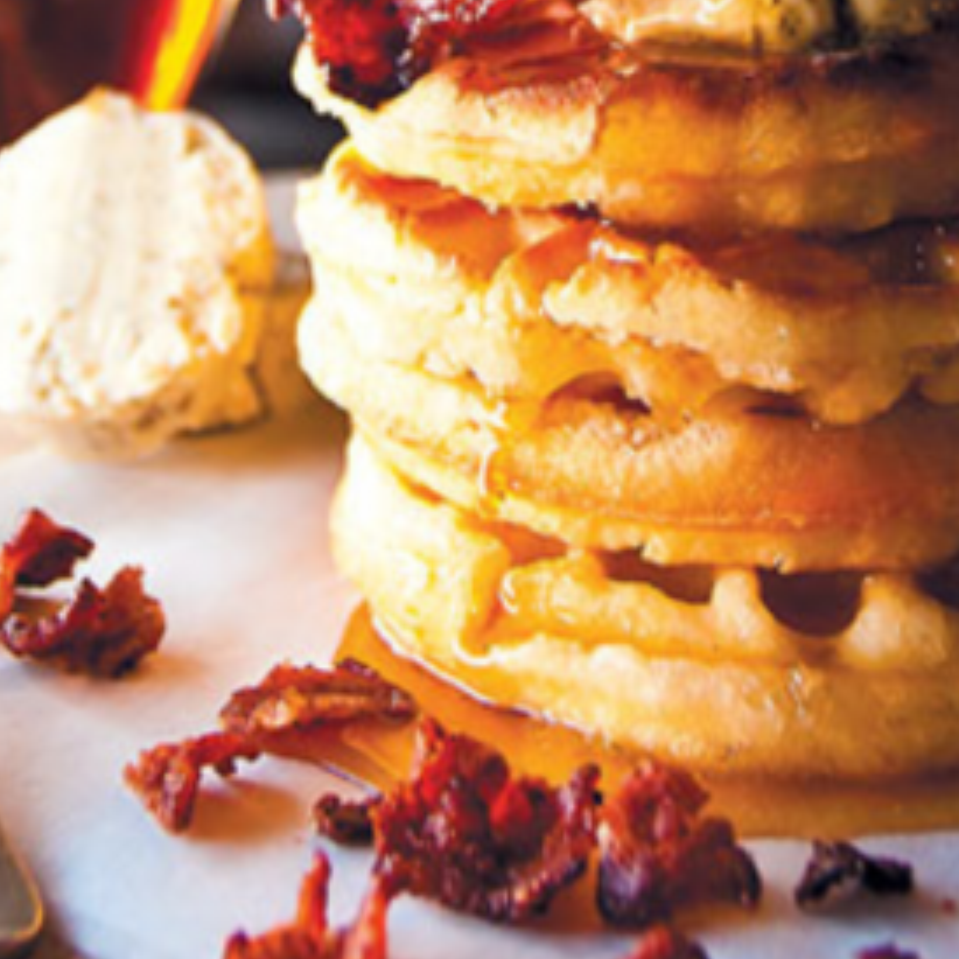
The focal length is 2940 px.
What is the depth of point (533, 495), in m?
0.34
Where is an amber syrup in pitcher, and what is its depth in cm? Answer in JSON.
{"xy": [33, 19], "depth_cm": 51.7}
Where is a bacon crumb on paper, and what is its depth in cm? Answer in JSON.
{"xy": [19, 614], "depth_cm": 37.0}
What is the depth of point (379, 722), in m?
0.34
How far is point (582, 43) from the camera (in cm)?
34.4
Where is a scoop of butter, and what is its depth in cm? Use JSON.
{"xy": [124, 281], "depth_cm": 41.9}
